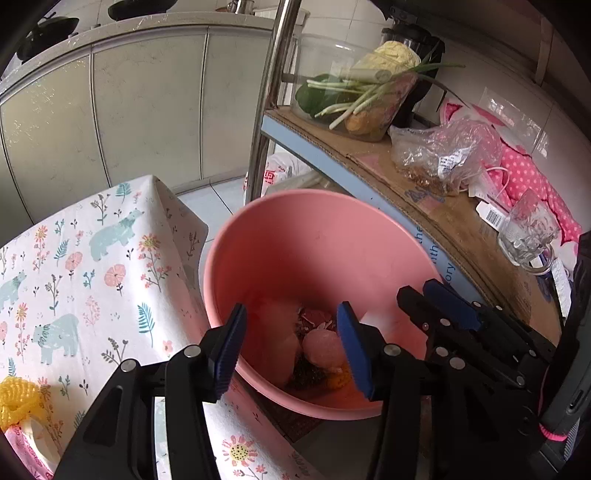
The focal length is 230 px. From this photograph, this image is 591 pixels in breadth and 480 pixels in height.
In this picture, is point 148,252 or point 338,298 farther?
point 338,298

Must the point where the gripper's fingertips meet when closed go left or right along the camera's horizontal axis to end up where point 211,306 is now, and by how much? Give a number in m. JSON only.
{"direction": "left", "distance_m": 0.053}

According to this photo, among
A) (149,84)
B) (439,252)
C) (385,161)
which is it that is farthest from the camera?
(149,84)

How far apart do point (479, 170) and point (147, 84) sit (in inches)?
34.61

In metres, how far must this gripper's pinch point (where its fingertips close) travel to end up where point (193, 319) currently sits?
0.071

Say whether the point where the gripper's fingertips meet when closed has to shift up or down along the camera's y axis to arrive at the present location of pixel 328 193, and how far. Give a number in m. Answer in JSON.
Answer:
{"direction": "up", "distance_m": 0.100}

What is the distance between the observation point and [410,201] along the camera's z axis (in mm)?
236

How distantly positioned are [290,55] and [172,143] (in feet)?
1.967

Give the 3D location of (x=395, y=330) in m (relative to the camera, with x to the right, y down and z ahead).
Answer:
(0.125, 0.097, 0.249)

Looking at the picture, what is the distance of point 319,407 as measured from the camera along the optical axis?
111mm

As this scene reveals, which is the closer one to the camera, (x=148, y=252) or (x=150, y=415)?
(x=150, y=415)

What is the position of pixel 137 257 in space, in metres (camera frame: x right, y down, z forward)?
(-0.127, 0.005, 0.155)

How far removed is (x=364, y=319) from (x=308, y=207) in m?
0.184

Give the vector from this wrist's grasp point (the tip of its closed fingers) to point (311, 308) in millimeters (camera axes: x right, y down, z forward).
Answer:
(31, 60, 241)

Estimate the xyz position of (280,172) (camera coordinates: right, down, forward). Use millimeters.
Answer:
(-44, -272, 753)

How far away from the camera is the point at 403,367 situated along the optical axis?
65 mm

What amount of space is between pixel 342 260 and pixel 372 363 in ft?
0.779

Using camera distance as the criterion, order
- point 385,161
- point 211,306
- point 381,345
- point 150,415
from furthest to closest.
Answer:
point 385,161
point 211,306
point 381,345
point 150,415

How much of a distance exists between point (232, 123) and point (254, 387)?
94.0 centimetres

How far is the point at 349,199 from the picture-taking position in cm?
25.1

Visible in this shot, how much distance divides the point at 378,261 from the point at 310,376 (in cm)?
18.7

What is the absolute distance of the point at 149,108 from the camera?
1.769ft

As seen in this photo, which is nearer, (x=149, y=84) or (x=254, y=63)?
(x=149, y=84)

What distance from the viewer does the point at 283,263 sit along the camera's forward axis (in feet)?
1.001

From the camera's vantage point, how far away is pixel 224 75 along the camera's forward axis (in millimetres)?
615

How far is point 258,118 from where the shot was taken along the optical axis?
0.391 metres

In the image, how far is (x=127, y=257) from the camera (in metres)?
0.156
